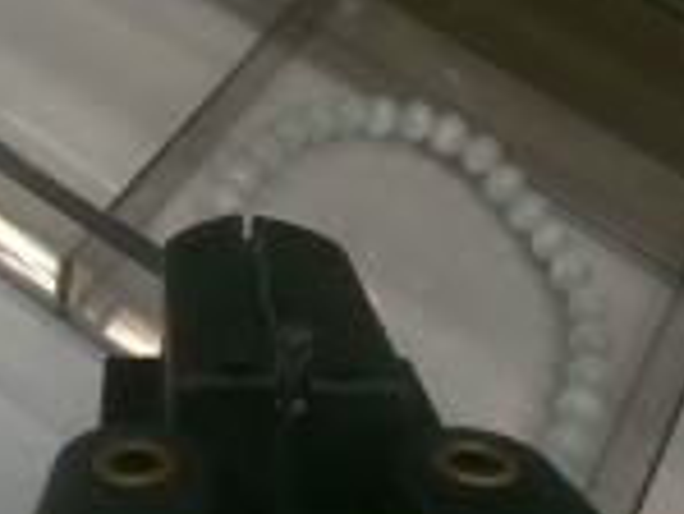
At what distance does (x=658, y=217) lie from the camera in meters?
0.175

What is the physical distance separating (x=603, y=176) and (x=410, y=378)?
0.106m

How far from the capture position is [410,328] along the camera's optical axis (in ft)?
0.500

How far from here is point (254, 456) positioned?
0.077m

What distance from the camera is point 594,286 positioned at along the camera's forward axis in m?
0.165

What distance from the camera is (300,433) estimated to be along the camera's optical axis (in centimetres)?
7.7

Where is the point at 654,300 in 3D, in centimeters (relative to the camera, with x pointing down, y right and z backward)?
(0.7, 4.7, -16.7)

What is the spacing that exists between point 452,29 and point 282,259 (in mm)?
101

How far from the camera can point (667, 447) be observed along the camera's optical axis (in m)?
0.155

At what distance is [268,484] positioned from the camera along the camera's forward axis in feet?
0.253

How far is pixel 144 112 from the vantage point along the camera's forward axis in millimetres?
157

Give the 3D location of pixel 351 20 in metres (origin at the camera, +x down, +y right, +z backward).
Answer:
(-0.042, 0.001, -0.179)

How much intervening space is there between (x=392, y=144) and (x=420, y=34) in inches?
0.98

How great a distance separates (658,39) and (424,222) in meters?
0.066

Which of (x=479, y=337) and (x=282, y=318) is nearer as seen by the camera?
(x=282, y=318)

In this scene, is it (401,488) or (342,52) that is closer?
(401,488)

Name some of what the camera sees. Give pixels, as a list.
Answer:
- white bead bracelet [525, 240]

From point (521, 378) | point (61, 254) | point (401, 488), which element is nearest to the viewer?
point (401, 488)
